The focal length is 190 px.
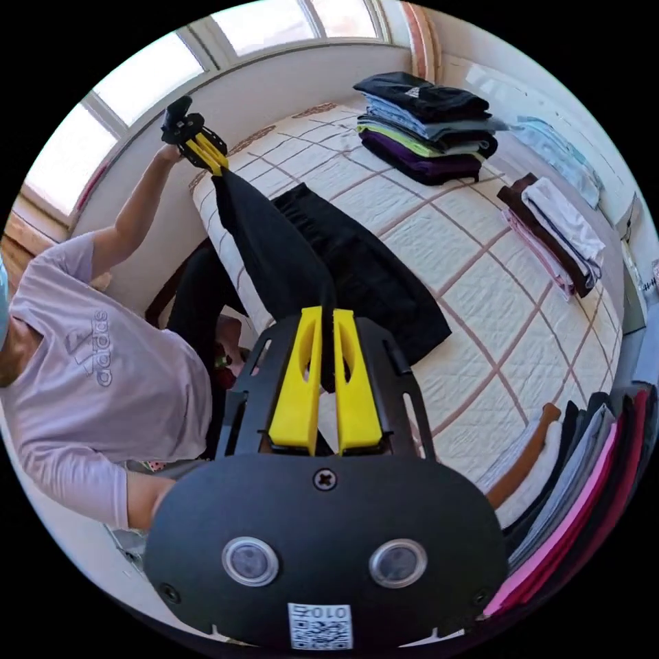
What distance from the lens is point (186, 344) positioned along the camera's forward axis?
45.3cm

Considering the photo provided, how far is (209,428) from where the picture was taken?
405 mm

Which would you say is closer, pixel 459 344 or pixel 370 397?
pixel 370 397

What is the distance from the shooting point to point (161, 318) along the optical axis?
1.325 metres

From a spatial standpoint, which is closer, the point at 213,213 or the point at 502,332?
the point at 502,332

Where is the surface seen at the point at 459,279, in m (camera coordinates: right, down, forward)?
(0.250, -0.108, 0.309)

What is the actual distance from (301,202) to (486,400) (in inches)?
22.60

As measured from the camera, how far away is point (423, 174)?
359 mm

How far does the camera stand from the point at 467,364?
0.276 metres

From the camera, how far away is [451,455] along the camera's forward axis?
0.812 feet

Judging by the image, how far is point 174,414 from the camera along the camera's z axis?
31.9cm

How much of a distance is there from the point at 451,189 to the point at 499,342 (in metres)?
0.406

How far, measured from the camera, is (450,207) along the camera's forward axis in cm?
34.3

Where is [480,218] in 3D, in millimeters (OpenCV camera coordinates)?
(364, -281, 324)

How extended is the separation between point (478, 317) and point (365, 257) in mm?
240

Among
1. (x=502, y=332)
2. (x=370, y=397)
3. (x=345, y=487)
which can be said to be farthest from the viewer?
(x=502, y=332)

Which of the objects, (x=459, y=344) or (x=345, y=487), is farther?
(x=459, y=344)

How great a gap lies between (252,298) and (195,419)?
32.0cm

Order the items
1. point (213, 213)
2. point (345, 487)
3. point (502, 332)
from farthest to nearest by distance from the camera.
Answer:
point (213, 213) > point (502, 332) > point (345, 487)

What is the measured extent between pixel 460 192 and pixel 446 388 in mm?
491

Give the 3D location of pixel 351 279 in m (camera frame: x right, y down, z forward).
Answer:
(0.041, -0.101, 0.336)

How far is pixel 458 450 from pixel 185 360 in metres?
0.607

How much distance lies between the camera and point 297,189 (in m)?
0.419
